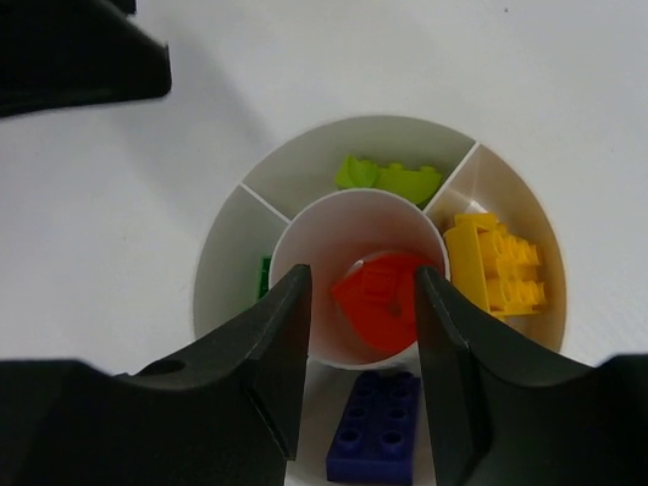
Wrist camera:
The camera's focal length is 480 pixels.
### If this photo were flipped vertically, would the yellow lego at (497,264) appear on the left or right side of the gripper? Format: JSON
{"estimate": "right"}

### In a Ken Burns effect going from the blue lego at (376,426) to the yellow lego at (497,264), does the view drift left or right? Format: JSON
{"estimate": "right"}

